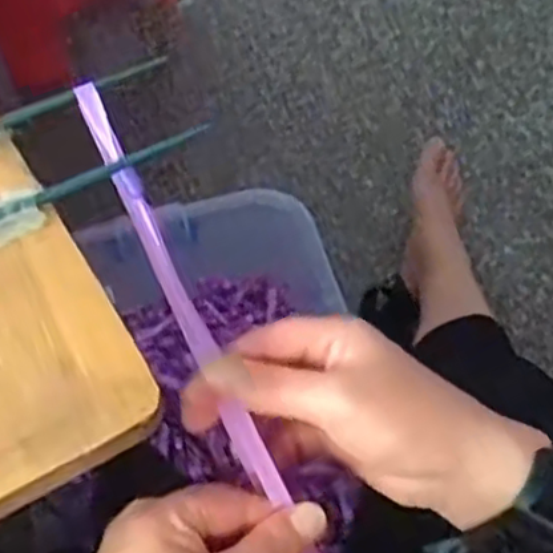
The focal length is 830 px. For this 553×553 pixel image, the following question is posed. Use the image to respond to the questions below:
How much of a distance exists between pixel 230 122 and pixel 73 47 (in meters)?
0.312

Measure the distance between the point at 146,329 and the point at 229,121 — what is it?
53.6 centimetres

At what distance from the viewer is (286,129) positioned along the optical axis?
1.345m

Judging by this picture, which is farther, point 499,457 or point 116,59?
point 116,59

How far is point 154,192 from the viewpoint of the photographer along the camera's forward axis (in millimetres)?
1254

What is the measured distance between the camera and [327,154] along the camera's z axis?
1.316 m

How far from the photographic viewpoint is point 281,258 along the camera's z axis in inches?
35.31

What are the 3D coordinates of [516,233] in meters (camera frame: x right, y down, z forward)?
(0.354, -0.063, 1.230)

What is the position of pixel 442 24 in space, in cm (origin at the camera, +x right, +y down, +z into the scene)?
(29.1, -44.1, 148.9)

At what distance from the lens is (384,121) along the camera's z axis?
135.6 centimetres

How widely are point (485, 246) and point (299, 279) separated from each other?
1.398ft

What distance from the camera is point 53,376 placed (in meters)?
0.327

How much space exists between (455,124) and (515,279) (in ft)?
0.934

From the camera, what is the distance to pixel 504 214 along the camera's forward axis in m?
1.248

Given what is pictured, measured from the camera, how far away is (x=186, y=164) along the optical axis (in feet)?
4.233

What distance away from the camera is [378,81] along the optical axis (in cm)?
140.7

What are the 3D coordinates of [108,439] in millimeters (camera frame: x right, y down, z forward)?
(-64, 62, 314)

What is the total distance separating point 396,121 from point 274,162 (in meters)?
0.215

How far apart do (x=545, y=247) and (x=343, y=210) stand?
0.986 ft

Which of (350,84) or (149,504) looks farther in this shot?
(350,84)

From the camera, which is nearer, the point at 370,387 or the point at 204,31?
the point at 370,387
